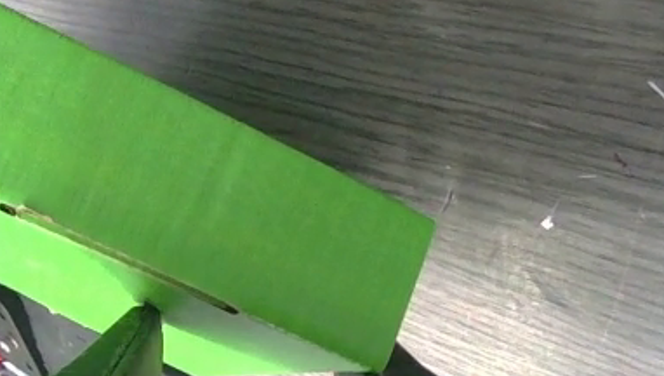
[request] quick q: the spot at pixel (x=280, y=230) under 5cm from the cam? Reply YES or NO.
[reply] NO.
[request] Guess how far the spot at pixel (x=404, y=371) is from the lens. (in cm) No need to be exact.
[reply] 10
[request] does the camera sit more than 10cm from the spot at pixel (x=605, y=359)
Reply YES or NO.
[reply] YES.
